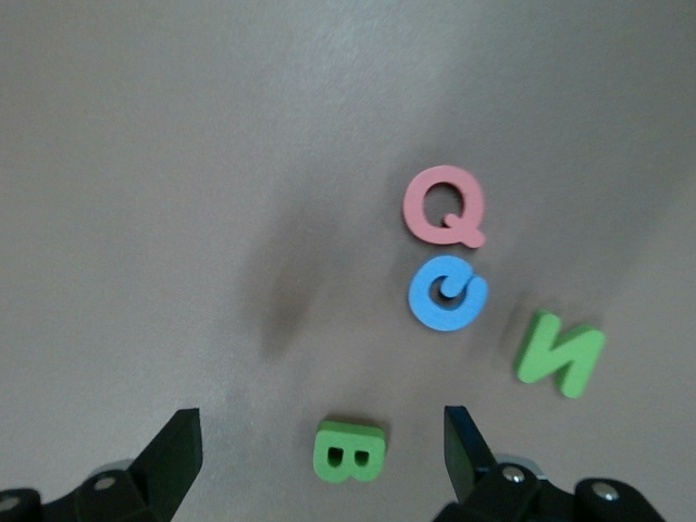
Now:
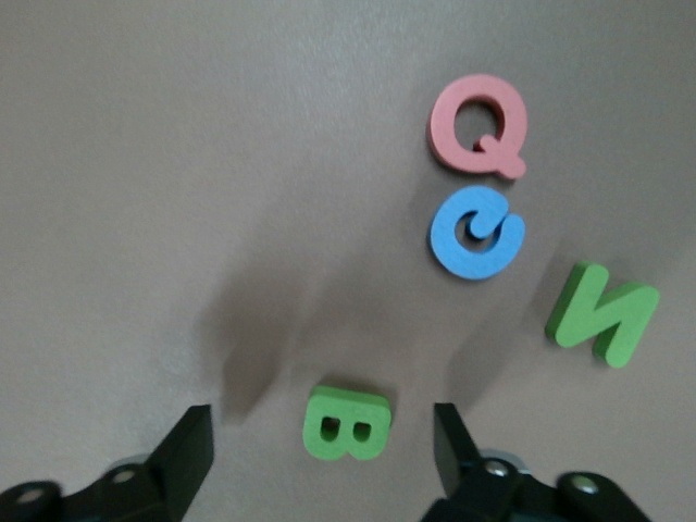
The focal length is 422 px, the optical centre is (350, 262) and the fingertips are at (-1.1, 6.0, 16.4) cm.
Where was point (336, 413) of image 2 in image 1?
[340, 443]
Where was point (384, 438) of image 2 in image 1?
[380, 463]
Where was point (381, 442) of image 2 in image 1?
[378, 466]
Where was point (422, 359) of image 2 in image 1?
[409, 396]
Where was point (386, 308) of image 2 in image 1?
[376, 355]
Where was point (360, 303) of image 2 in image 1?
[354, 352]
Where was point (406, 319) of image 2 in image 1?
[393, 364]
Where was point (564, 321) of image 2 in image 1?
[525, 361]
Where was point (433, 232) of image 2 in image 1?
[410, 294]
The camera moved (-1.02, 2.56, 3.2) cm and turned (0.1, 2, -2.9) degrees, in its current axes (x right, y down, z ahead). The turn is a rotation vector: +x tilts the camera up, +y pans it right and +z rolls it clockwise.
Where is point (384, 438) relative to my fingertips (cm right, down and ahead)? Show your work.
In image 1: (380, 463)
Lens distortion: small
With the camera's turn undone = (380, 463) rotated by (-0.1, -2, 2.9) degrees = (355, 464)
Disparity in x = 355 − 384 = -29 px
Pixels from centre = 355 − 350 = 5 px
Depth = (focal length × move right − pixels from centre × move ahead) ÷ disparity = (422 × (-1.02) − 5 × 3.2) ÷ (-29) = (-430.44 − 16) ÷ (-29) = -446.44 ÷ (-29) = 15.4 cm
Right of the camera = (x − centre x) × depth ÷ focal length = (384 − 350) × 15.4 ÷ 422 = 1.2 cm
Down from the camera = (y − centre y) × depth ÷ focal length = (438 − 262) × 15.4 ÷ 422 = 6.4 cm
Offset = (right, down, depth) − fingertips = (1.2, 6.4, 15.4) − (-1.1, 6.0, 16.4) = (2.3, 0.4, -1.0) cm
Would closing now pinch that exact spot? maybe
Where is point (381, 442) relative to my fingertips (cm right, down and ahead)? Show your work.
In image 1: (378, 466)
Lens distortion: small
With the camera's turn undone = (378, 466) rotated by (-0.1, -2, 2.9) degrees = (353, 467)
Disparity in x = 353 − 381 = -28 px
Pixels from centre = 353 − 350 = 3 px
Depth = (focal length × move right − pixels from centre × move ahead) ÷ disparity = (422 × (-1.02) − 3 × 3.2) ÷ (-28) = (-430.44 − 9.6) ÷ (-28) = -440.04 ÷ (-28) = 15.7 cm
Right of the camera = (x − centre x) × depth ÷ focal length = (381 − 350) × 15.7 ÷ 422 = 1.2 cm
Down from the camera = (y − centre y) × depth ÷ focal length = (442 − 262) × 15.7 ÷ 422 = 6.7 cm
Offset = (right, down, depth) − fingertips = (1.2, 6.7, 15.7) − (-1.1, 6.0, 16.4) = (2.3, 0.7, -0.7) cm
Would closing now pinch that exact spot? maybe
